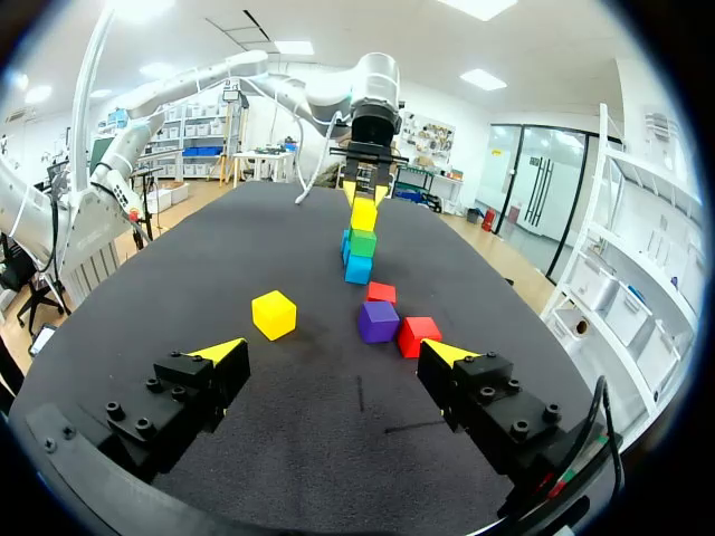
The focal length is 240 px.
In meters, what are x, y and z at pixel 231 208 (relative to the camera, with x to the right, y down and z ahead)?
(-0.258, -0.121, 0.504)

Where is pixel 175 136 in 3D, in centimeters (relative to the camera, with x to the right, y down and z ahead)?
(-358.5, -266.7, 364.9)

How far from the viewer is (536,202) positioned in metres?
2.940

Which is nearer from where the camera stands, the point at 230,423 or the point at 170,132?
the point at 230,423

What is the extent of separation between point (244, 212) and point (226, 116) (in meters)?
4.448

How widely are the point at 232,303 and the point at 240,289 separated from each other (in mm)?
27

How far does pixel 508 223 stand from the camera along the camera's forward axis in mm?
3711

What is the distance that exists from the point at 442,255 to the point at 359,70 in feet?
1.417

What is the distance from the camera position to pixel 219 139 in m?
3.857

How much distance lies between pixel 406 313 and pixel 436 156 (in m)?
4.995

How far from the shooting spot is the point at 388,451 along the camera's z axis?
12.4cm

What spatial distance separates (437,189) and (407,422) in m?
5.123

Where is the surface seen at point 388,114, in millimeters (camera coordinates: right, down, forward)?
(71, -222, 306)

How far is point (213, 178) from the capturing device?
4.123 m

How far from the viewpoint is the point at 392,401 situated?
165mm

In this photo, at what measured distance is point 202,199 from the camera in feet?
9.700

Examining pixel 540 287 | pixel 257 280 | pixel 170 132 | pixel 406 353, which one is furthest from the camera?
pixel 170 132

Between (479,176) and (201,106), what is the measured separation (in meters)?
6.194

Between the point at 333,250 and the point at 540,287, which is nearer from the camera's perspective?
the point at 333,250

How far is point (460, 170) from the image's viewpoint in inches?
173.85

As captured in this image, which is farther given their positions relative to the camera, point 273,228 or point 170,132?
point 170,132

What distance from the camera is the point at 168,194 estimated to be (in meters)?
2.451

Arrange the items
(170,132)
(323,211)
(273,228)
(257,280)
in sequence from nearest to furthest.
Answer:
(257,280) < (273,228) < (323,211) < (170,132)
